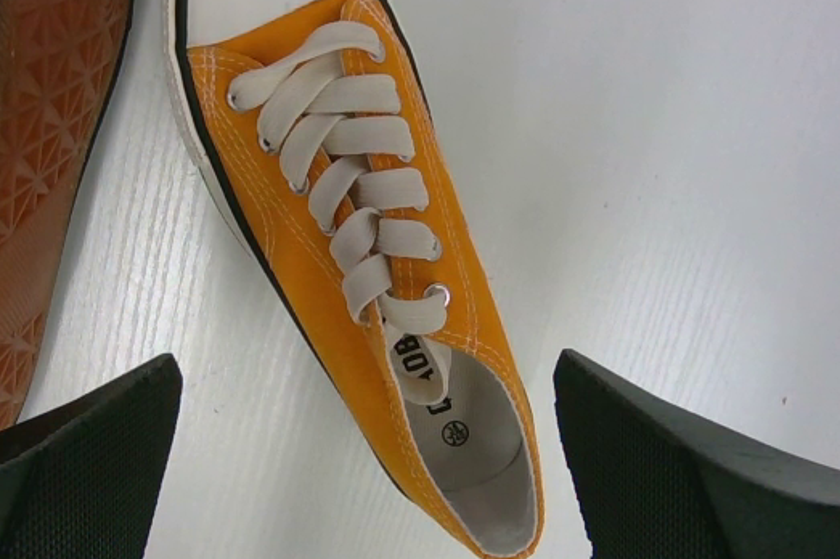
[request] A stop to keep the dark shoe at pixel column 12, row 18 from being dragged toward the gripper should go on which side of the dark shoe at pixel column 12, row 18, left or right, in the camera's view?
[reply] right
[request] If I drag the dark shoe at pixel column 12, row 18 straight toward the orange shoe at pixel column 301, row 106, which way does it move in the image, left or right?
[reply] right
